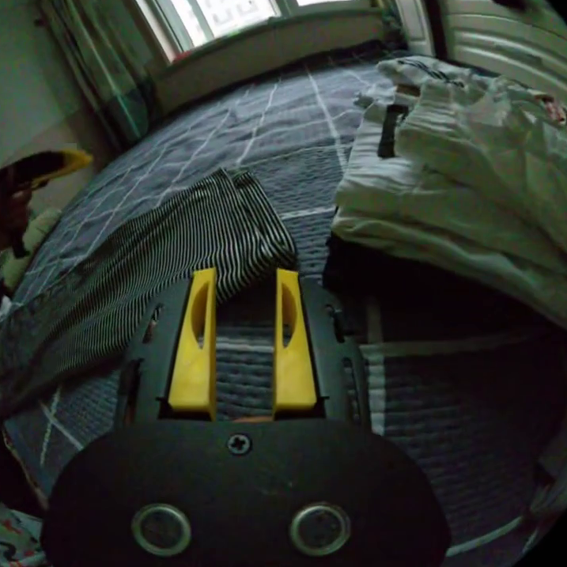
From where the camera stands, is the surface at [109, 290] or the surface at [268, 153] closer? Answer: the surface at [109, 290]
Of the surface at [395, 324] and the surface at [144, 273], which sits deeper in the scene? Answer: the surface at [144, 273]
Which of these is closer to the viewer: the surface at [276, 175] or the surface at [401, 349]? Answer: the surface at [401, 349]
